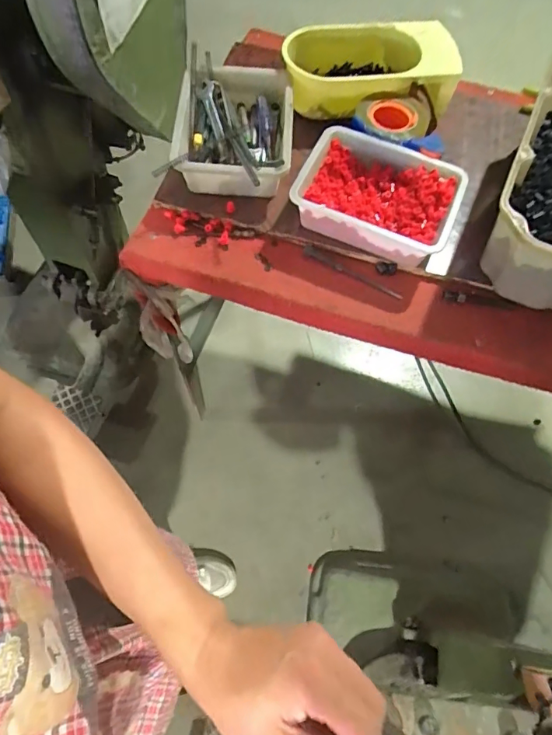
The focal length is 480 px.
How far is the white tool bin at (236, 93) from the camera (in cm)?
77.7
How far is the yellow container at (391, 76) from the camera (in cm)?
81.7
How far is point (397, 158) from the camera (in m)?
0.71
